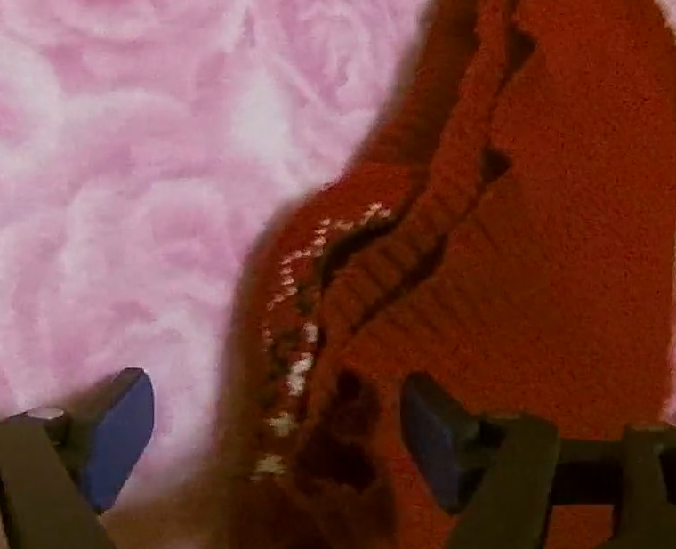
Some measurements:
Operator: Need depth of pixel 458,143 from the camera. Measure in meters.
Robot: 0.209
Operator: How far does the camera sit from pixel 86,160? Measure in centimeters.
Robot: 15.7
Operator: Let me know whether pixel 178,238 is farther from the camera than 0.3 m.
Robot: no
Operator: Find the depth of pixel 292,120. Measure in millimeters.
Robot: 211
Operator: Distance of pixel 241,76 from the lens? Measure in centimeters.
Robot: 19.8
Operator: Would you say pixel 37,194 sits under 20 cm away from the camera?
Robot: yes
